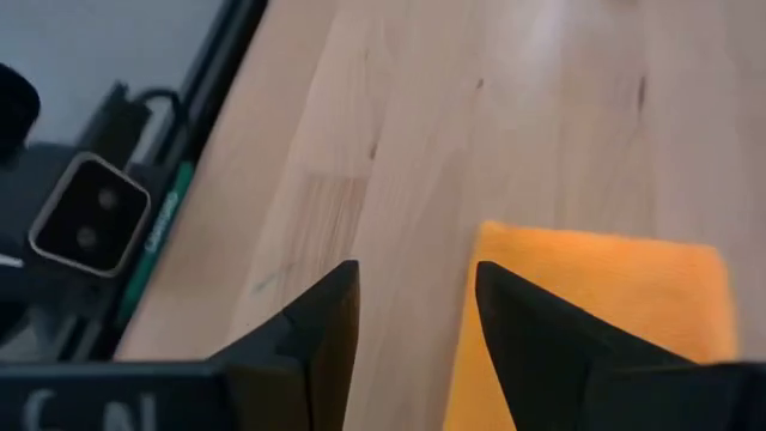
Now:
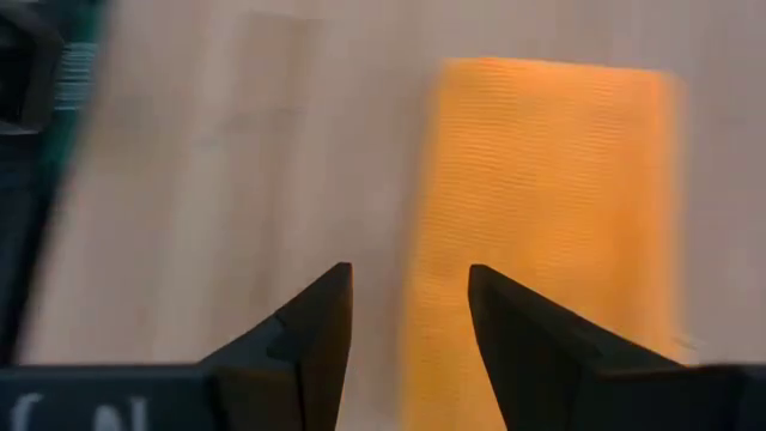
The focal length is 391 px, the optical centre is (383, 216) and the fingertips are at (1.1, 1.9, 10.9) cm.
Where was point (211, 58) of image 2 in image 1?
[275, 210]
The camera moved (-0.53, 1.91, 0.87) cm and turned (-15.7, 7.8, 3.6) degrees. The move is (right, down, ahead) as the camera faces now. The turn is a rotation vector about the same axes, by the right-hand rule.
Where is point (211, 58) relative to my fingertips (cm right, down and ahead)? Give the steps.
In image 1: (275, 210)
Lens distortion: small
With the camera's turn undone = (275, 210) rotated by (15.7, -7.8, -3.6) degrees = (205, 106)
Shift in y = 106 - 58 = 48 px
Pixels from centre = 106 - 216 = -110 px
Depth = (focal length * move down - pixels from centre * move ahead) / shift = (391 * 1.91 - (-110) * 0.87) / 48 = (746.81 - (-95.7)) / 48 = 842.51 / 48 = 17.6 cm
Right of the camera = (x - centre x) * depth / focal length = (211 - 383) * 17.6 / 391 = -7.7 cm
Down from the camera = (y - centre y) * depth / focal length = (58 - 216) * 17.6 / 391 = -7.1 cm
Offset = (right, down, depth) - fingertips = (-7.7, -7.1, 17.6) - (1.1, 1.9, 10.9) = (-8.8, -9.0, 6.7) cm
Would closing now pinch that exact spot? no
